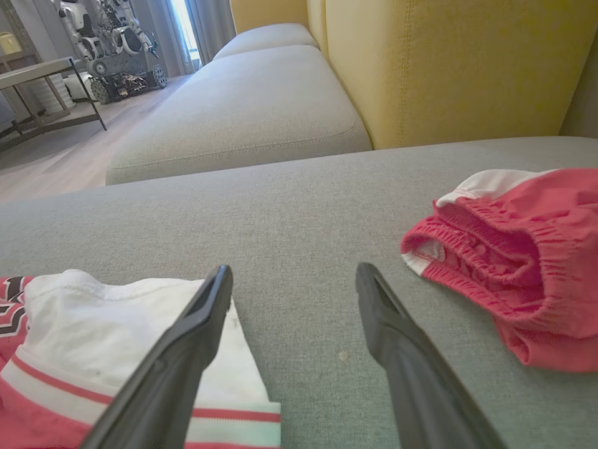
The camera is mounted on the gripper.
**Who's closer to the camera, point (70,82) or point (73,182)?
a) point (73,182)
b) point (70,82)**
a

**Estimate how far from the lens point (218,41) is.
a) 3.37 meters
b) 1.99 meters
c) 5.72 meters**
a

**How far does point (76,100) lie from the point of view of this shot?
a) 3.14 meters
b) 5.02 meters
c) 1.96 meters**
a

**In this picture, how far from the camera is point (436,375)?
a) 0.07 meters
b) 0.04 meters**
a

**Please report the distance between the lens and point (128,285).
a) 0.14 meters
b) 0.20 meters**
b

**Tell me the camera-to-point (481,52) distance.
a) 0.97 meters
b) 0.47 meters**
b

